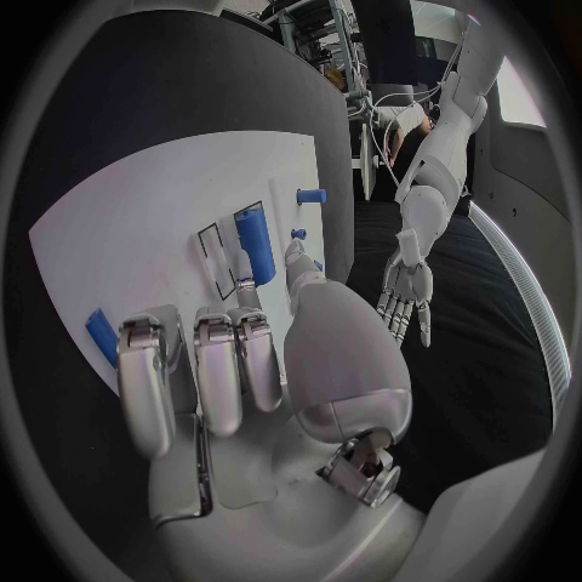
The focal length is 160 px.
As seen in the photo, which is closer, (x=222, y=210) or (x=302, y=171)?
(x=222, y=210)

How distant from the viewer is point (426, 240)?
8.43 inches

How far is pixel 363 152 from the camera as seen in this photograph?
1187 millimetres

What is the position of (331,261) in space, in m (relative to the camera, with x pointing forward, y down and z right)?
(0.446, -0.066, 0.127)

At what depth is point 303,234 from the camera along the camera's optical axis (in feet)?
0.771

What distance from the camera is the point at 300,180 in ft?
0.799

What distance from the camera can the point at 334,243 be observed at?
0.448 metres

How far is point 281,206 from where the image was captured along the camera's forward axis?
21.2 centimetres

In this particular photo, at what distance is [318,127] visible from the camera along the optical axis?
0.931ft

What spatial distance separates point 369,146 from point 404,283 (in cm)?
155.1

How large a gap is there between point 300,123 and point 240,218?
0.714ft

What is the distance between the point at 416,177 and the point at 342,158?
0.279 m

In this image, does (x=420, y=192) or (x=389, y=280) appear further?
(x=389, y=280)

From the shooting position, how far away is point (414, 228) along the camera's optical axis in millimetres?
223

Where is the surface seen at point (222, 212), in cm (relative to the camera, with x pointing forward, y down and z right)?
(14.2, -6.0, -6.2)

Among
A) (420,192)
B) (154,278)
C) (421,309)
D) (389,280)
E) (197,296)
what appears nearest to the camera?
(154,278)

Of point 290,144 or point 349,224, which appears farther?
point 349,224

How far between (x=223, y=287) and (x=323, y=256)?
10.67 inches

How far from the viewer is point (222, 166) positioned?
13.3 centimetres

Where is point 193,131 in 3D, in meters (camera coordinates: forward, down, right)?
(0.102, -0.111, -0.081)

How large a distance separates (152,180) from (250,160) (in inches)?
4.22

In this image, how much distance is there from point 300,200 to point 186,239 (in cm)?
17.7

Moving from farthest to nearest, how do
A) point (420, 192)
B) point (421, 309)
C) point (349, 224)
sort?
1. point (349, 224)
2. point (421, 309)
3. point (420, 192)
